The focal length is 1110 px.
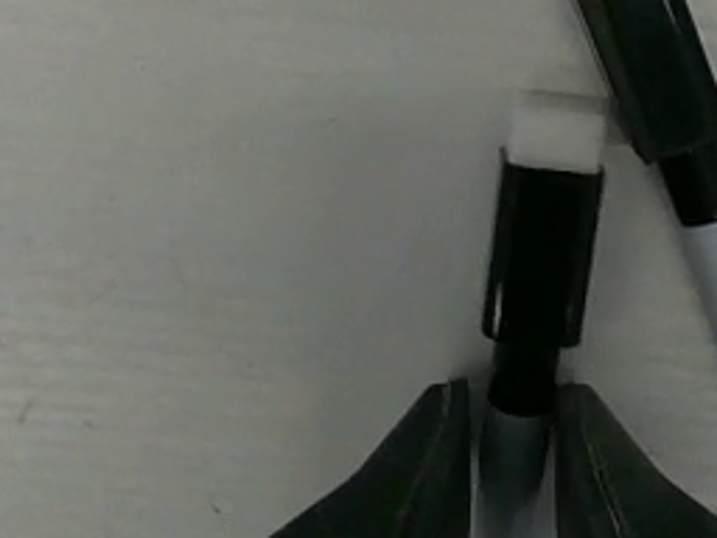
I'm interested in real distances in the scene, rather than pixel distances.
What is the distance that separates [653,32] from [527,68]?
19mm

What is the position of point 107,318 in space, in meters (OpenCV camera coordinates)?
(-0.033, 0.006, 0.154)

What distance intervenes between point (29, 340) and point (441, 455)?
0.069 metres

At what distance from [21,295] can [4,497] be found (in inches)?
1.18

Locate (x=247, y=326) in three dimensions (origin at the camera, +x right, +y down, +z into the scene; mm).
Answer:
(-14, 8, 152)

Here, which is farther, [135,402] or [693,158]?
[135,402]

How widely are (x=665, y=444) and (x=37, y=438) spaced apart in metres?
0.087

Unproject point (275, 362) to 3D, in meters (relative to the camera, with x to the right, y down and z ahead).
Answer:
(-0.011, 0.013, 0.153)

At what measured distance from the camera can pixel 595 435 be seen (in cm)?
11.4

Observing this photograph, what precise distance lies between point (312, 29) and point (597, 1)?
0.120ft

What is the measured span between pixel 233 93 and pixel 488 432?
0.182ft

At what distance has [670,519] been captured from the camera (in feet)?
0.297

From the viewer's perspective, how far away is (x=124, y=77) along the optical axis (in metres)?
0.144

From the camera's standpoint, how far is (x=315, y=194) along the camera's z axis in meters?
0.146

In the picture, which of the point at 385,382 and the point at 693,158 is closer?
the point at 693,158

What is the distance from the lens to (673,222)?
14.2 cm

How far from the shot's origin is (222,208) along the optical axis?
14.8 cm

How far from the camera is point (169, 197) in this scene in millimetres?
148

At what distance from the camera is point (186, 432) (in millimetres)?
158

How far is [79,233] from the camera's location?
15.1cm

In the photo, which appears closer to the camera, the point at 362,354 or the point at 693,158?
the point at 693,158
